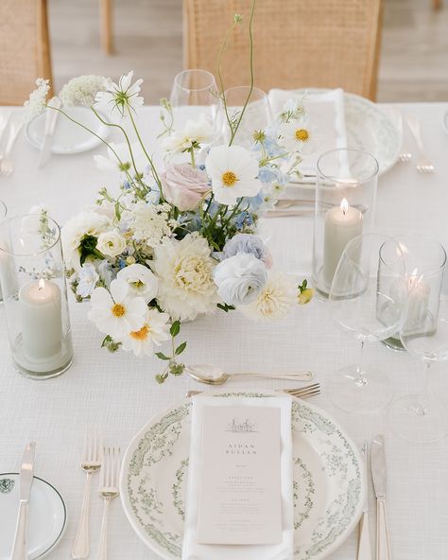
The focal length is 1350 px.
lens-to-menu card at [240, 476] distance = 1.49 m
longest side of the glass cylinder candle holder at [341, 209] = 0.19 m
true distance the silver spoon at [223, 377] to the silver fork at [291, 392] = 0.08 m
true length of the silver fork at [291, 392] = 0.16 m
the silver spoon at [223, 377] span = 0.15 m
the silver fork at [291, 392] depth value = 1.59 m
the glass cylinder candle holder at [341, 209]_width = 0.07 m
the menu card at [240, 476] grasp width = 0.09 m
